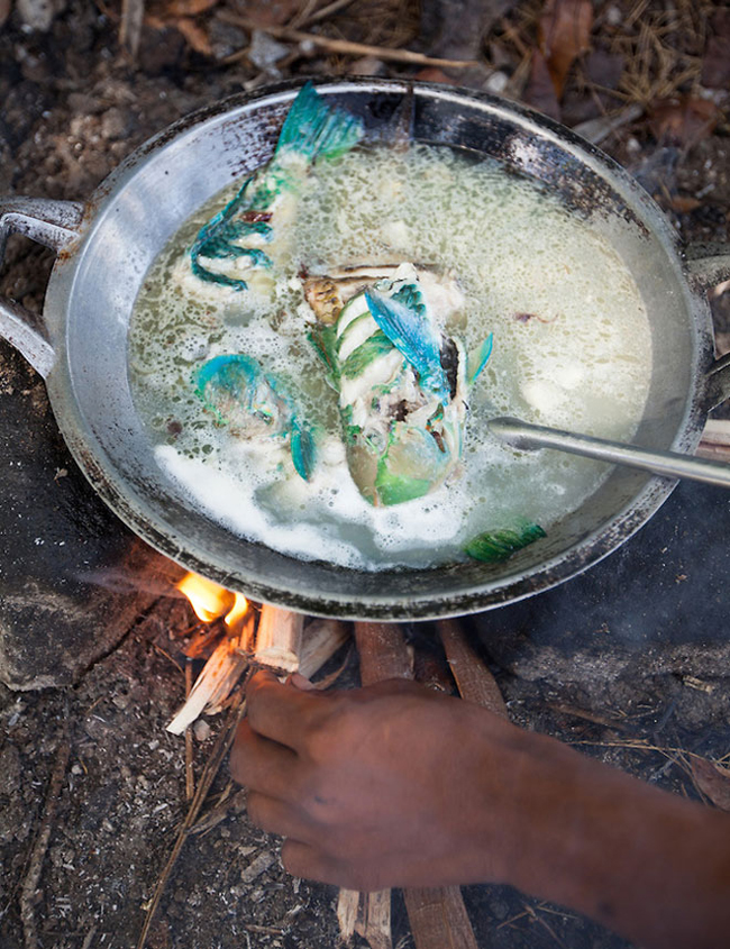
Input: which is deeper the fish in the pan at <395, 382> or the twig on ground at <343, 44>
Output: In this photo, of the fish in the pan at <395, 382> and the twig on ground at <343, 44>, the more distant one is the twig on ground.
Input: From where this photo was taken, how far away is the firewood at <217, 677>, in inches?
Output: Seen from the camera, the firewood at <217, 677> lies at a depth of 18.1 inches.
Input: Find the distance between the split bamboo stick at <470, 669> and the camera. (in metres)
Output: Looking through the camera, the split bamboo stick at <470, 669> is about 0.457 metres away.
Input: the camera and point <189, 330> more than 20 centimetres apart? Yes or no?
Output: Yes
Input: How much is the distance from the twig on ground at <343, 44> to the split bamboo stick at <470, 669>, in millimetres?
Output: Going straight from the twig on ground at <343, 44> to the split bamboo stick at <470, 669> covers 381 millimetres.
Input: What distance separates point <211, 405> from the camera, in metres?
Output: The camera is separated from point <211, 405> by 0.425 metres.
